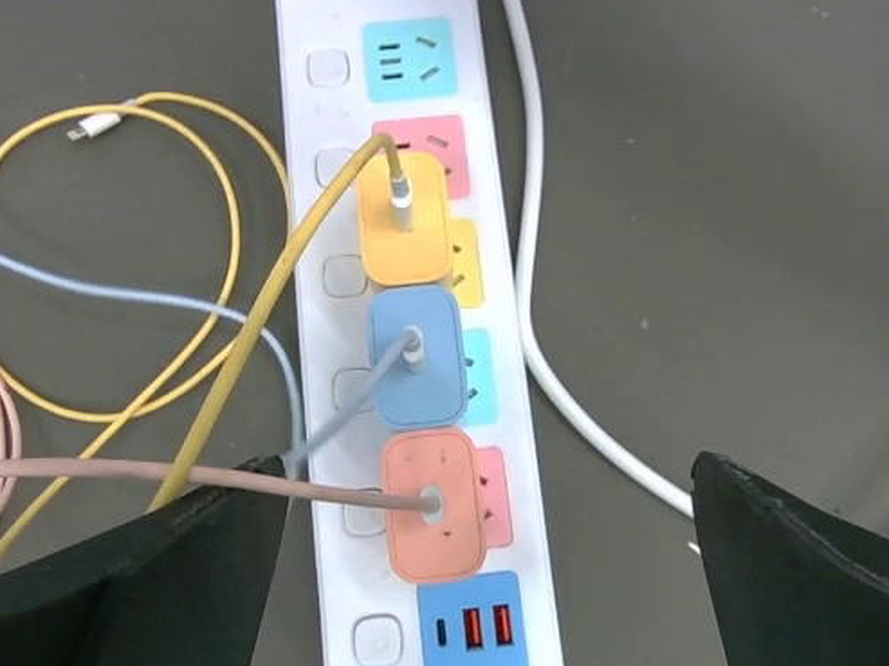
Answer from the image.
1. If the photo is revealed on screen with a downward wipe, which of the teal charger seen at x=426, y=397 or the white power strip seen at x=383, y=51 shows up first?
the white power strip
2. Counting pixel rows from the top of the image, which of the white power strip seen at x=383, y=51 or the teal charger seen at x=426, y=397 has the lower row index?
the white power strip
